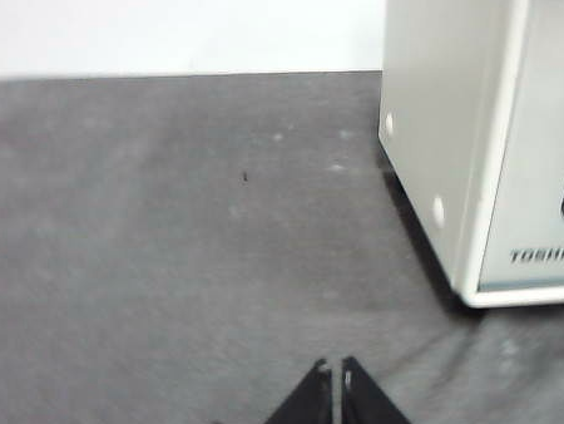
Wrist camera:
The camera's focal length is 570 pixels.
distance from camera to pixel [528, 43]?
208 mm.
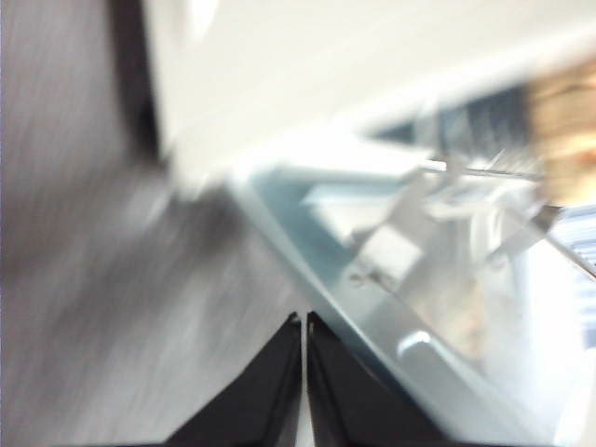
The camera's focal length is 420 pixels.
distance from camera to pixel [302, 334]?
104 mm.
